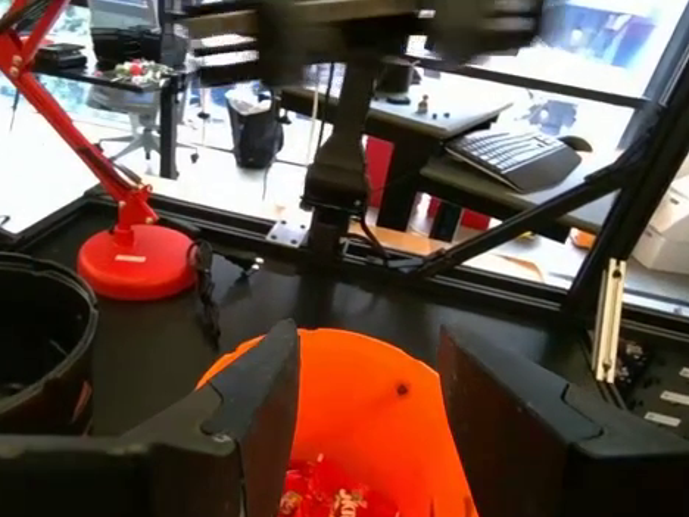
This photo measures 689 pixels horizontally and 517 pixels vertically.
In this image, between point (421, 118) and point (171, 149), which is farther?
point (171, 149)

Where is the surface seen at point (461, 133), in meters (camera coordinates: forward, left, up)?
(1.052, -0.251, 0.270)

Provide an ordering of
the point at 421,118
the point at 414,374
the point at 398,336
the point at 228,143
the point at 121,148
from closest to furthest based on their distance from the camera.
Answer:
1. the point at 414,374
2. the point at 398,336
3. the point at 421,118
4. the point at 121,148
5. the point at 228,143

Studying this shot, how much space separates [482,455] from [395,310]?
0.552 meters

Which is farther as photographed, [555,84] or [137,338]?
[555,84]

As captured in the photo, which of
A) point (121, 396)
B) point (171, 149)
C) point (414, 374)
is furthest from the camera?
point (171, 149)

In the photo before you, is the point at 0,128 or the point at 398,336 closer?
the point at 398,336

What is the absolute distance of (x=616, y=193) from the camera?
601 millimetres

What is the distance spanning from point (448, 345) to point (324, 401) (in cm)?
27.6

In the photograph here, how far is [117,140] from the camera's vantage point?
3.014 m

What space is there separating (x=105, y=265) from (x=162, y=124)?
5.994 ft

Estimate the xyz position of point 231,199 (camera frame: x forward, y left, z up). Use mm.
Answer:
(798, 192, 99)

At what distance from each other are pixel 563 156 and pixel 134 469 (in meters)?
1.264

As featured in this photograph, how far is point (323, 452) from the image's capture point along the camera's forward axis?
359 millimetres

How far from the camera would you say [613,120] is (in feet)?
10.534

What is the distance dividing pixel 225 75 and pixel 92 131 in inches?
133.15

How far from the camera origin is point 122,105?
2736mm

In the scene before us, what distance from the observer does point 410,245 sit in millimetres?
790

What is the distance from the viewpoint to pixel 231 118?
315.4cm

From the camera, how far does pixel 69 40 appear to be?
76.07 inches

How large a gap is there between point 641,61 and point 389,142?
285.5cm

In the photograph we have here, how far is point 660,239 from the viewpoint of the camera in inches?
115.95

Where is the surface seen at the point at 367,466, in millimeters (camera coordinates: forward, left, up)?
(357, -17, -156)
